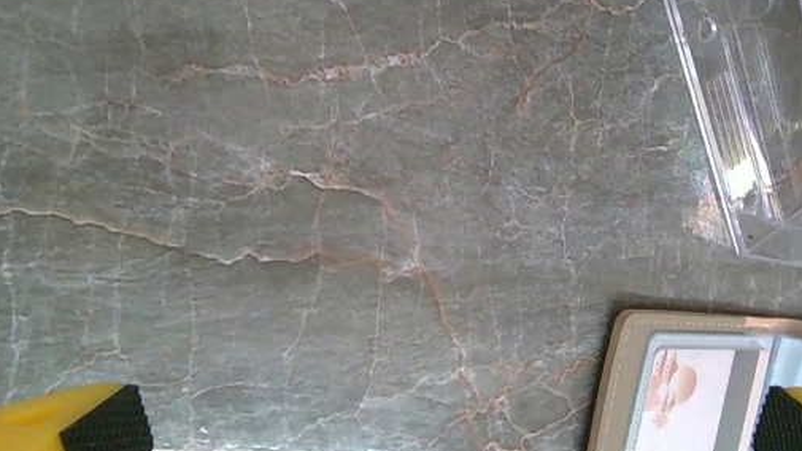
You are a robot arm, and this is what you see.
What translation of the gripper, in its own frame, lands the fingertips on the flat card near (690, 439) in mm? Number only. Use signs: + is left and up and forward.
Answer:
(-81, -98, 84)
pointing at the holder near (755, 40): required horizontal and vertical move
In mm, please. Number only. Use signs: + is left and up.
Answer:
(-98, 26)
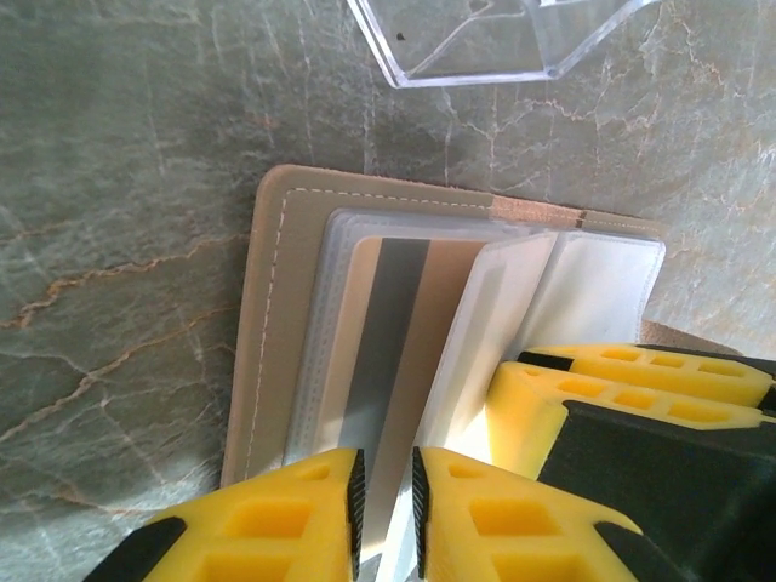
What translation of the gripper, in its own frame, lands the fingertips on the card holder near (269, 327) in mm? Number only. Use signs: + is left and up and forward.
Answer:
(22, 29, 5)
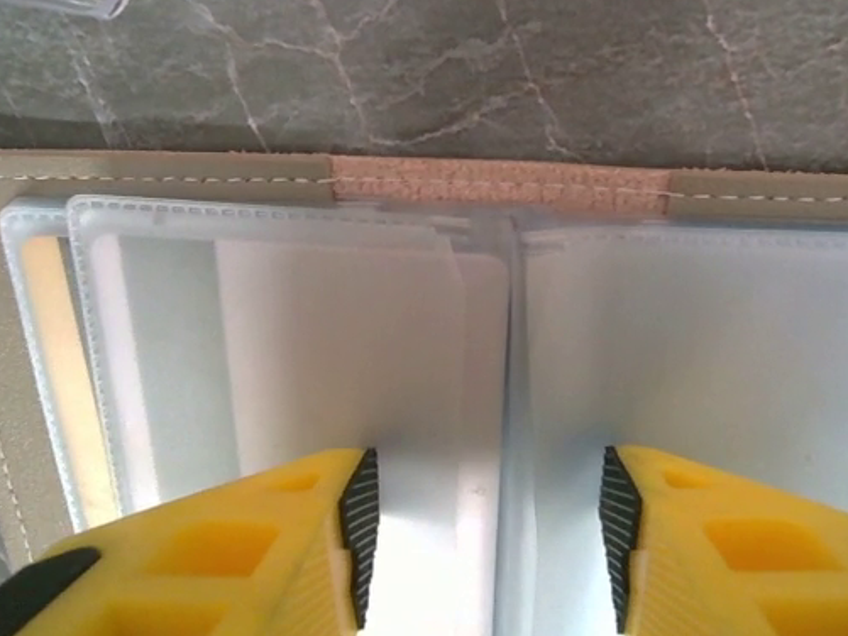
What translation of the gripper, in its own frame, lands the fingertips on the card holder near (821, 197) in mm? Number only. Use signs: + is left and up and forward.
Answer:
(-41, 40, 6)
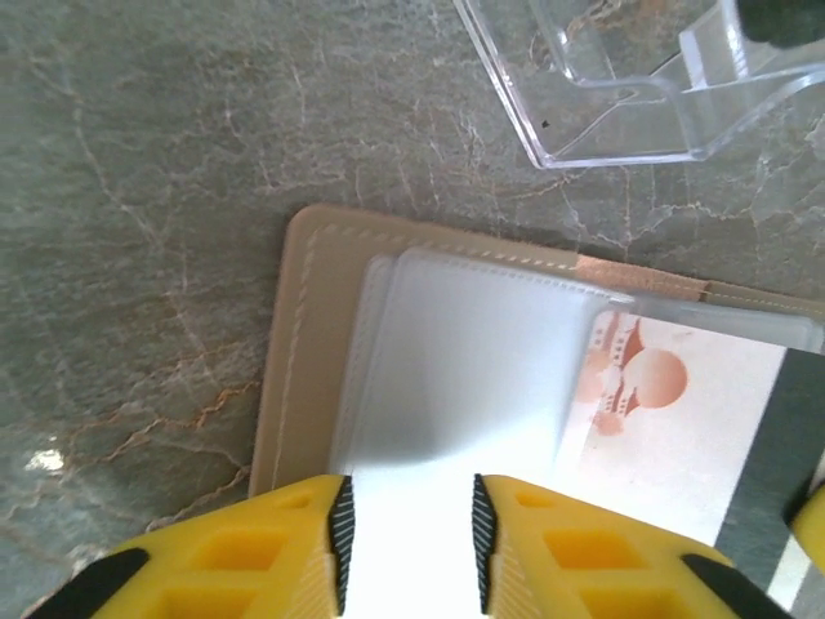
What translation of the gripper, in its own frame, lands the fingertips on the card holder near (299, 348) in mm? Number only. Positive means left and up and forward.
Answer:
(20, 26, 9)
